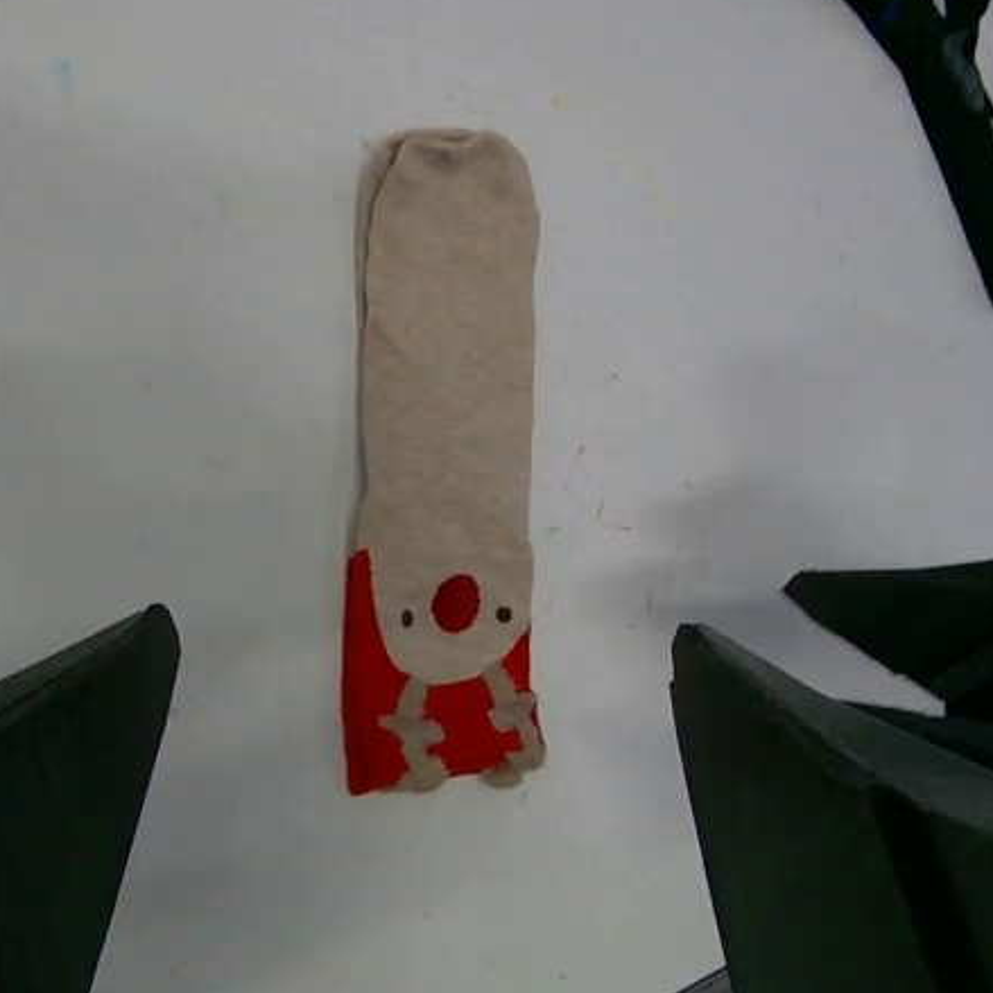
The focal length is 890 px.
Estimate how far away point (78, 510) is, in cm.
25.3
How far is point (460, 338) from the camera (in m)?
0.332
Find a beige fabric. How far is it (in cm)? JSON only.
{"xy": [446, 200], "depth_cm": 32.5}
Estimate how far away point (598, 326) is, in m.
0.390
